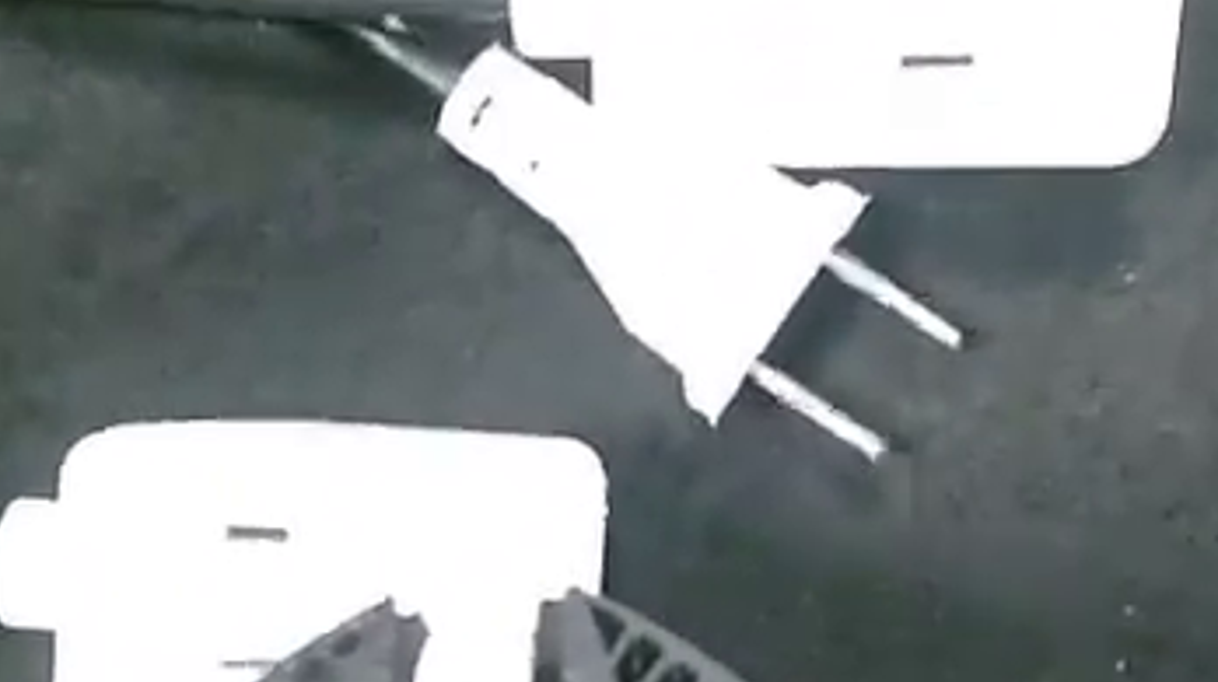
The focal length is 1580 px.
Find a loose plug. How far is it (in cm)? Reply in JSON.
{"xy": [680, 257], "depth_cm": 14.6}
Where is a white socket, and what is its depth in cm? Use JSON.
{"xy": [302, 575], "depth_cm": 13.3}
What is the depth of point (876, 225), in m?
0.15
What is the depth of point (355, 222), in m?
0.16
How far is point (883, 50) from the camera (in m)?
0.14
